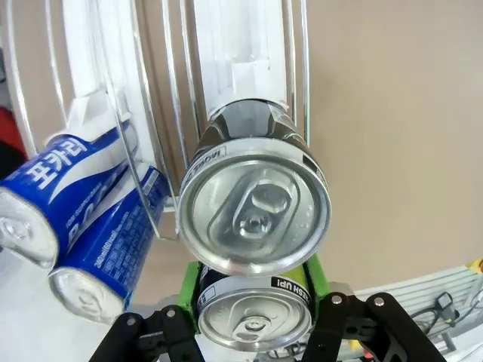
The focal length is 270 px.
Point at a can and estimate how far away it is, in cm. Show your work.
Location: (253, 210)
Edges: (181, 234), (311, 155)
Span in pixels = √((311 − 181)² + (234 − 155)²) = 152 px
Actual span ≈ 5.3 cm
Depth = focal length × actual span / span in pixels = 270 × 5.3 / 152 = 9.4 cm
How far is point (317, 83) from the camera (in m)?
0.20
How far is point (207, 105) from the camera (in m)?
0.21
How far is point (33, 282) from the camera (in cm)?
106.1
